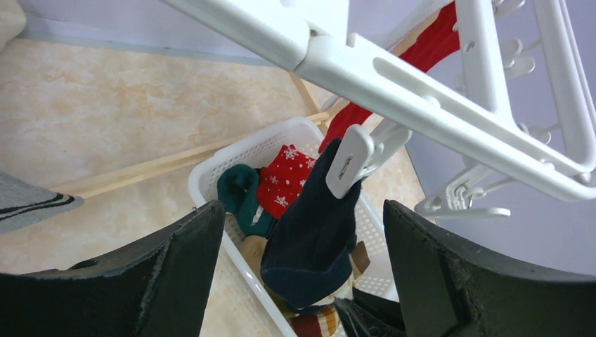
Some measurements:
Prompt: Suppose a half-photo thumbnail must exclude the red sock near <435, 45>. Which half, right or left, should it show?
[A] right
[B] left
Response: B

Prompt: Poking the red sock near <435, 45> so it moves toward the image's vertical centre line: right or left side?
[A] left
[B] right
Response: B

